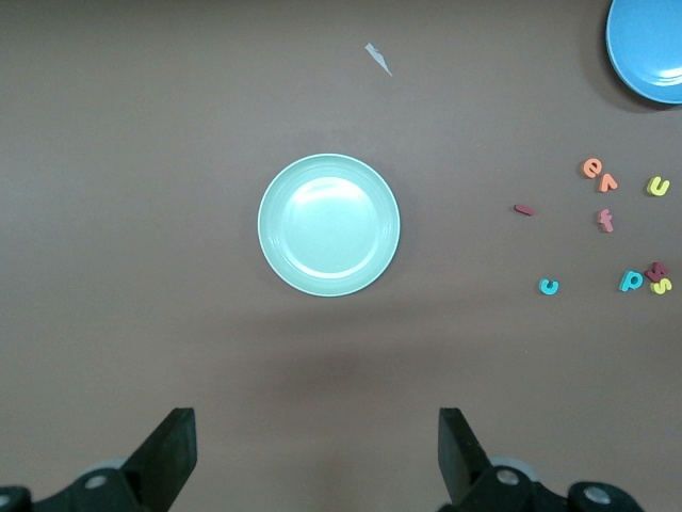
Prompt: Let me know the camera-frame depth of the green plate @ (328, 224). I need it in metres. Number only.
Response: 0.591

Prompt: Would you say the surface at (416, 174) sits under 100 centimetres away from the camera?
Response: yes

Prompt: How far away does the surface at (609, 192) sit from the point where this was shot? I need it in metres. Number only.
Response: 0.587

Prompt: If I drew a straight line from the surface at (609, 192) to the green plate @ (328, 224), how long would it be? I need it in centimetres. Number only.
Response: 40.5

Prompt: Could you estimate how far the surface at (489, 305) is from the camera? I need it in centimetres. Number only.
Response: 60.7

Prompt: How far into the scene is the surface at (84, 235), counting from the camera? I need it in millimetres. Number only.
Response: 602

